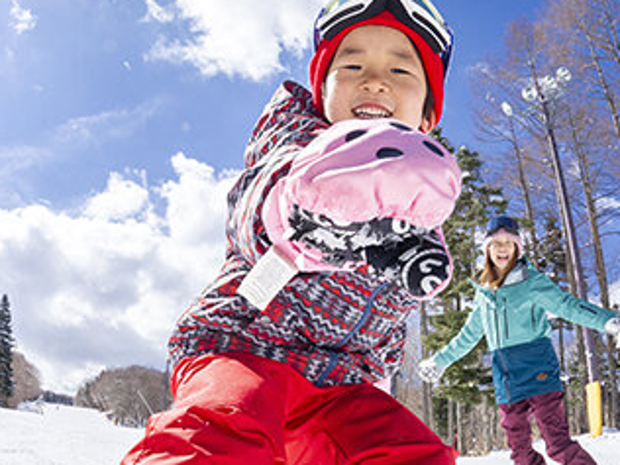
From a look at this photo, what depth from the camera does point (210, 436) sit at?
3.80 ft

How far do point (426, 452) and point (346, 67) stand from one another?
883 mm

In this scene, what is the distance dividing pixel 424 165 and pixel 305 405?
0.63 m

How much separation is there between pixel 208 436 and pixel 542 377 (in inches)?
136

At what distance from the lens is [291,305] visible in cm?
142

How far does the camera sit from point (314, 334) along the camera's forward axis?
1.44 m

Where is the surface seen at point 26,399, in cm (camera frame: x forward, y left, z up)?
(7637, 3171, -1866)

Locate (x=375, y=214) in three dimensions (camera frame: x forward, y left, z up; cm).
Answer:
(107, -11, 3)

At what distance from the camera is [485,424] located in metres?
30.8

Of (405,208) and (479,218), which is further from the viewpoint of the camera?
(479,218)

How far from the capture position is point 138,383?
238ft

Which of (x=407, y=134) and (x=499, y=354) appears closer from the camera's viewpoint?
(x=407, y=134)

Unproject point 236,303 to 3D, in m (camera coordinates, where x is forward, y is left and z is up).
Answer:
(1.46, 0.16, -0.15)

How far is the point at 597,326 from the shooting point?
11.2 ft

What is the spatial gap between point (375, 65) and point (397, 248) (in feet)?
1.89

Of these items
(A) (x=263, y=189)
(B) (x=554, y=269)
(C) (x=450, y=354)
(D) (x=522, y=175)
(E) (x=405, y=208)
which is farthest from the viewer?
(B) (x=554, y=269)

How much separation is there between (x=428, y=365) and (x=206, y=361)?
2829mm

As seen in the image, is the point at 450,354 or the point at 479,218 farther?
the point at 479,218

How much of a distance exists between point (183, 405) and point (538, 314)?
3.43m

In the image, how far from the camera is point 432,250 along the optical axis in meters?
1.21

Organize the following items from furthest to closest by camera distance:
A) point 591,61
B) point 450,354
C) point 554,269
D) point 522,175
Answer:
point 554,269 → point 522,175 → point 591,61 → point 450,354

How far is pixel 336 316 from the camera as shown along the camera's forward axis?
1.44 meters

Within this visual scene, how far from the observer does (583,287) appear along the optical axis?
16623mm
